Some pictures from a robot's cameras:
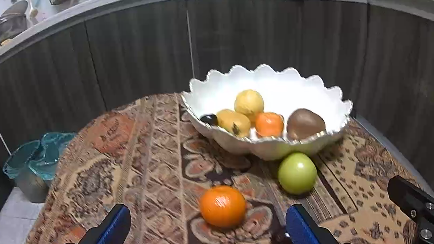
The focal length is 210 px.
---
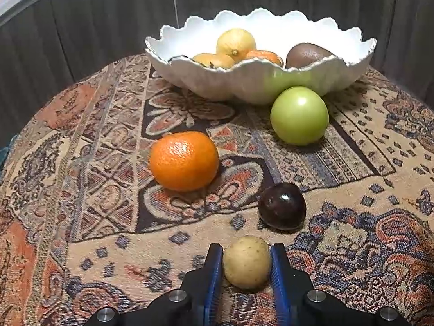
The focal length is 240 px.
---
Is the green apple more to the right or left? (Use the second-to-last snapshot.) right
